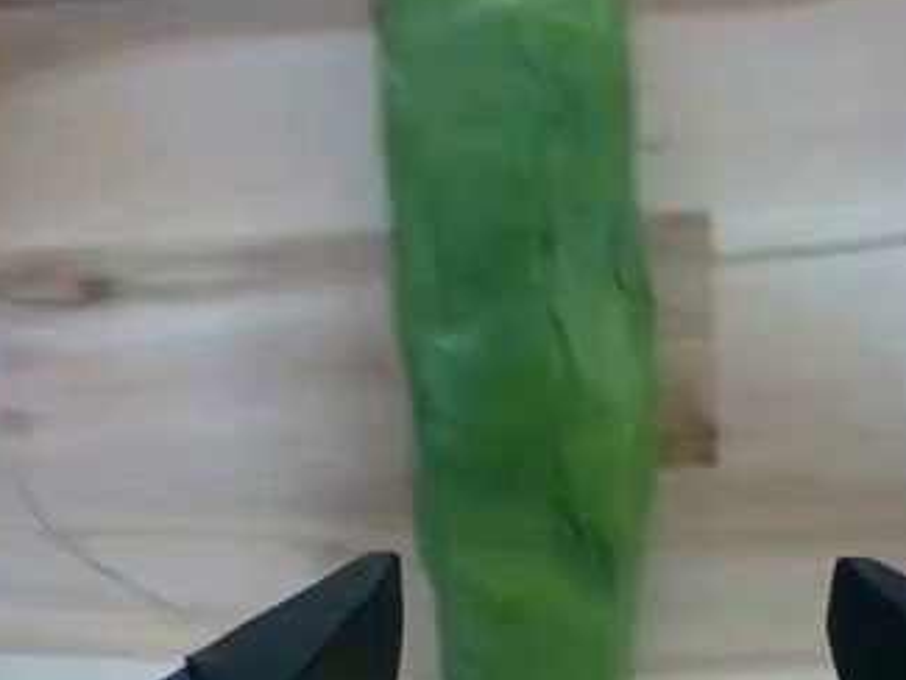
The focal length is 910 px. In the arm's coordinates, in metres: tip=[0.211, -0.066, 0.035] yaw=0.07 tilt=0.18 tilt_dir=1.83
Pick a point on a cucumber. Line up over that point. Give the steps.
Cucumber: at (500, 4)
Where the gripper would land: (629, 551)
Gap right in the picture ≈ -0.017 m
Gap up in the picture ≈ 0.072 m
Picture right, in the arm's axes = (cos(yaw), sin(yaw)) = (cos(0.07), sin(0.07)) = (0.998, 0.070)
Picture up, in the arm's axes = (-sin(yaw), cos(yaw)) = (-0.070, 0.998)
Move = gap right * picture right + gap up * picture up = -0.017 * (0.998, 0.070) + 0.072 * (-0.070, 0.998) = (-0.022, 0.071) m
Target = tip + move = (0.211, -0.066) + (-0.022, 0.071) = (0.189, 0.005) m
Distance to move = sqrt((-0.022)^2 + 0.071^2) = 0.074 m
Lined up before moving (within 0.02 m)? 0.074 >= 0.02, so no
